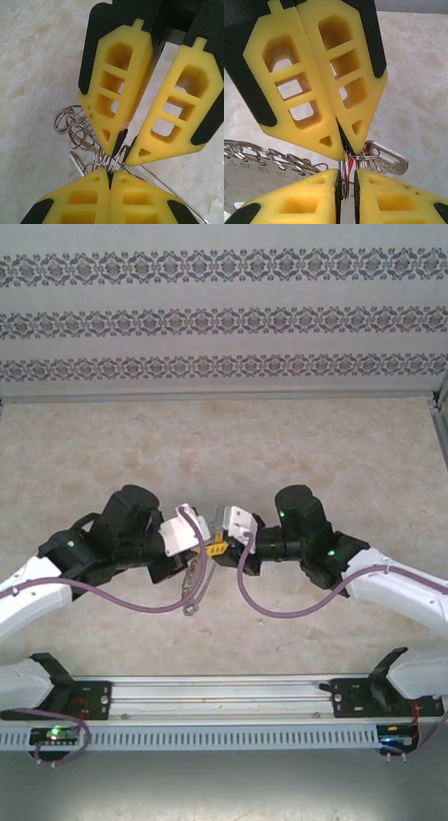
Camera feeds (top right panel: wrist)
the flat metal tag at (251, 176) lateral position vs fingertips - 5 centimeters to the left.
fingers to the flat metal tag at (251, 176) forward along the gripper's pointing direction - 2 centimeters.
